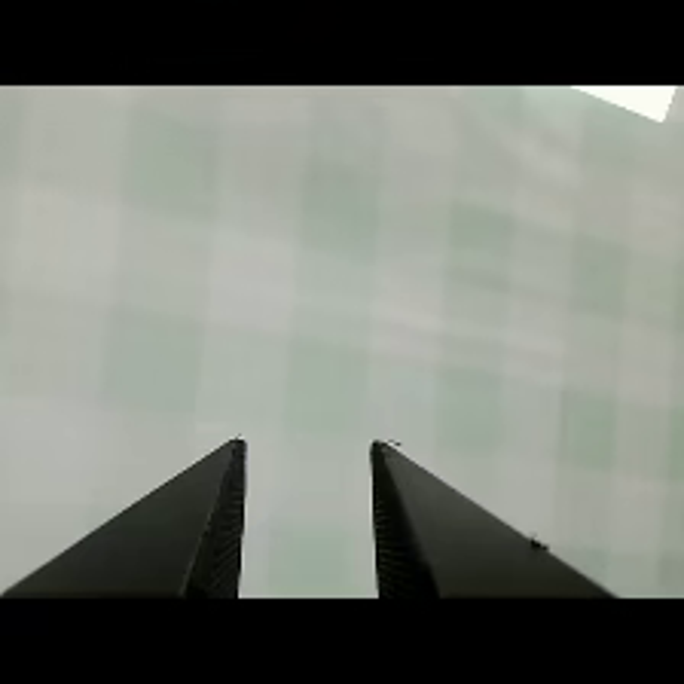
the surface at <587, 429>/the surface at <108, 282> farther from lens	The surface at <587, 429>
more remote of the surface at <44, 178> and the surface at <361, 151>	The surface at <361, 151>
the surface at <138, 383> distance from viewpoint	30.1 cm
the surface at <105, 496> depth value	29.4 cm
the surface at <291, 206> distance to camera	32.9 cm
